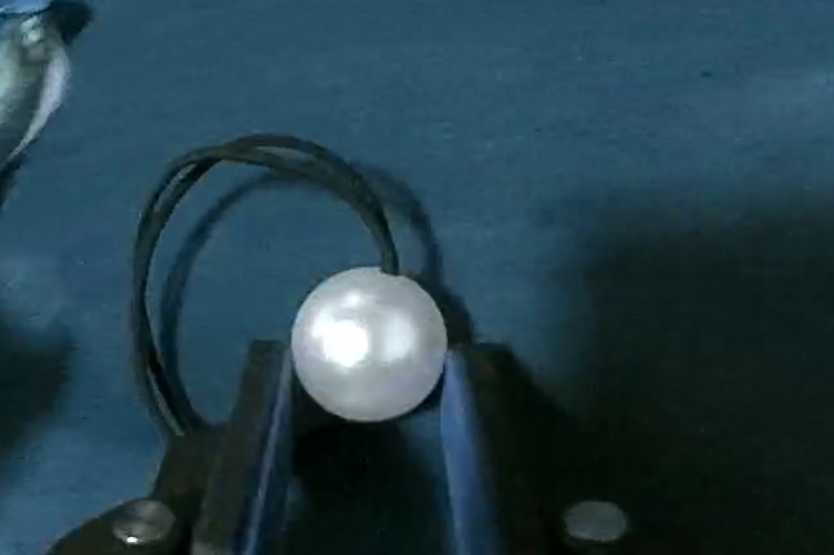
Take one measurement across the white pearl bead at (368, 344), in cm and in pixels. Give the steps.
Actual size ~ 2.5 cm
Opposite edges: (352, 421), (385, 272)
Size in the image = sqrt((385 - 352)**2 + (421 - 272)**2) = 153 px
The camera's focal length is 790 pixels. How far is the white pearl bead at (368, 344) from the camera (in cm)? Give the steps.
Depth = focal length * actual size / size in the image = 790 * 2.5 / 153 = 12.9 cm
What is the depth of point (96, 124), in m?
0.177
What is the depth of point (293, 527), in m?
0.130
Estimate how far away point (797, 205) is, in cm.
11.4
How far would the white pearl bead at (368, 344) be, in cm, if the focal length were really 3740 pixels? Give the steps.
Depth = focal length * actual size / size in the image = 3740 * 2.5 / 153 = 61.1 cm
